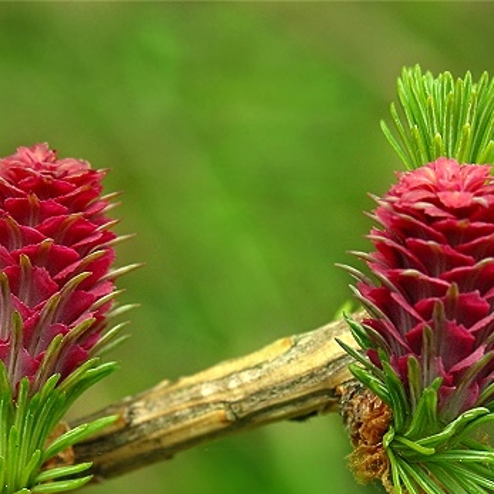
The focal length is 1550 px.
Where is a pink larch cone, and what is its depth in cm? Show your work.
Pixel: (449, 278)
Edges: (446, 158), (452, 417)
Apparent span = √((452 − 446)² + (417 − 158)²) = 259 px
Real span ≈ 1.9 cm
Depth = focal length × real span ÷ apparent span = 1550 × 1.9 ÷ 259 = 11.4 cm
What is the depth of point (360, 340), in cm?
11.9
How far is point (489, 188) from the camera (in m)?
0.113
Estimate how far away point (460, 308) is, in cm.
11.4
